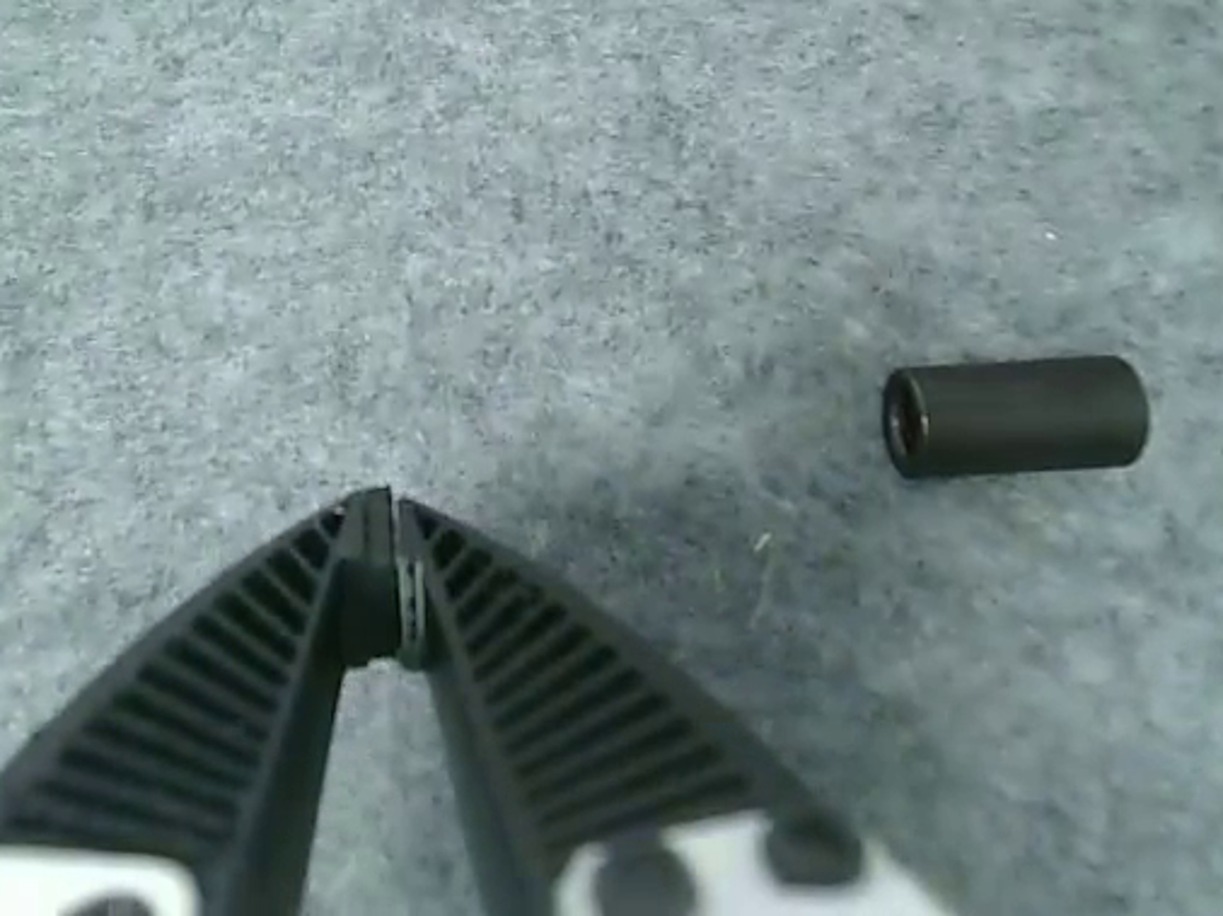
teleop here, will the sleeve at pixel x=1018, y=416 fit between the pads at 0.03 meters open?
1. No
2. Yes
2. Yes
